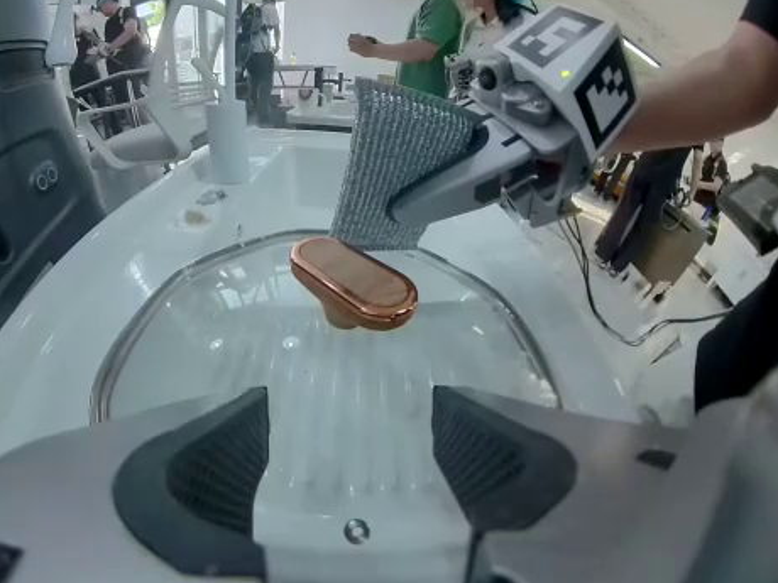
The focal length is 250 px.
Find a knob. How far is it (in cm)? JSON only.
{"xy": [356, 284], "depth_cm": 11.8}
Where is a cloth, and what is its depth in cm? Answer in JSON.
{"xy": [394, 168], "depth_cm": 16.6}
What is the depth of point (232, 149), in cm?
32.0
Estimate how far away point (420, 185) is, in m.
0.167
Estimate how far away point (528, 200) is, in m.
0.184
